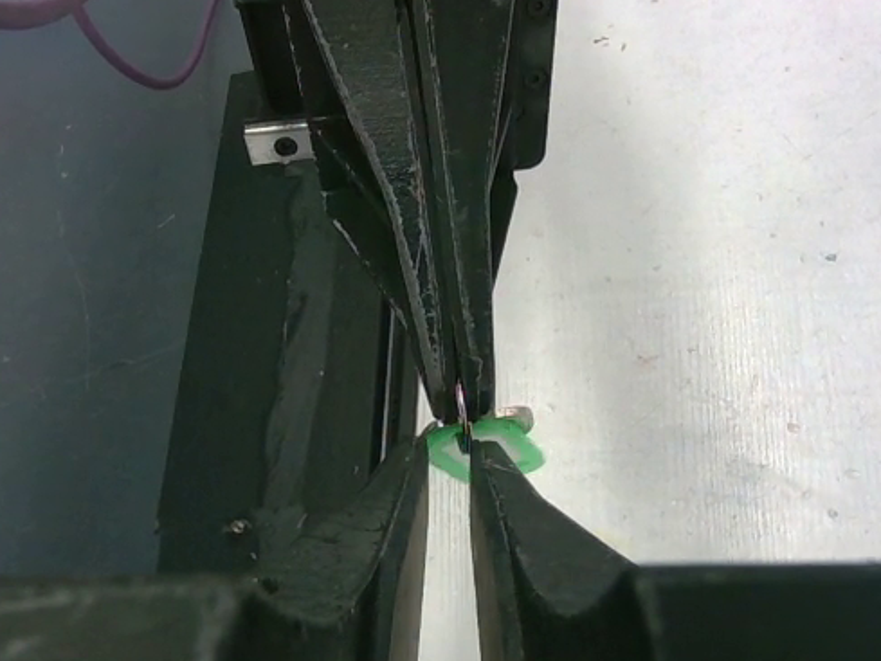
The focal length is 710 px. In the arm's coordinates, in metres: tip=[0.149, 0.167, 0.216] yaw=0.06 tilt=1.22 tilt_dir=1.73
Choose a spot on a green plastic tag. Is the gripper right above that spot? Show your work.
Green plastic tag: pixel (501, 431)
Spot straight below the gripper: (445, 456)
Offset right in the image: about 0.012 m
Offset up in the image: about 0.004 m
Image right, in the arm's axes = (cos(yaw), sin(yaw)) = (cos(0.06), sin(0.06)) = (0.998, 0.060)
Image up, in the arm's axes = (-sin(yaw), cos(yaw)) = (-0.060, 0.998)
Move = offset right * image right + offset up * image up = 0.012 * (0.998, 0.060) + 0.004 * (-0.060, 0.998) = (0.012, 0.005) m
Target = tip + move = (0.149, 0.167) + (0.012, 0.005) = (0.161, 0.172) m
Length of the move = sqrt(0.012^2 + 0.005^2) = 0.013 m
Lined up (within 0.02 m)? 0.013 < 0.02, so yes
